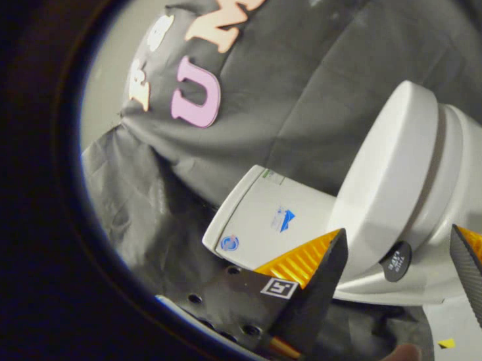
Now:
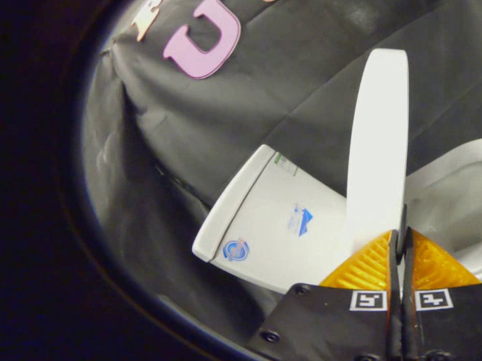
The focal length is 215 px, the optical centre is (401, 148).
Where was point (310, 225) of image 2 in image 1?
[292, 222]
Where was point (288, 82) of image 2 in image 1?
[269, 108]
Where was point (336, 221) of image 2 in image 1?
[319, 217]
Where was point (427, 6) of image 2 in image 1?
out of view
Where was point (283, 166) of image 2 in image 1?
[270, 179]
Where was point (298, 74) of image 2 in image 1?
[274, 99]
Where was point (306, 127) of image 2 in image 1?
[297, 140]
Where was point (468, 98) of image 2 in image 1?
[442, 69]
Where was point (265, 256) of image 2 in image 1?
[252, 247]
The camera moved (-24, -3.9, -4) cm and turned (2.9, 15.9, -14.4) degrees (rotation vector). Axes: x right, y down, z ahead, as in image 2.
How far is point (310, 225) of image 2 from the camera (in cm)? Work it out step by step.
In image 1: (292, 222)
Lens distortion: too large to triangulate
Depth ≈ 38.5 cm
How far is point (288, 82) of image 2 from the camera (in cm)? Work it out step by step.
In image 1: (269, 108)
Lens distortion: too large to triangulate
Depth ≈ 56.1 cm
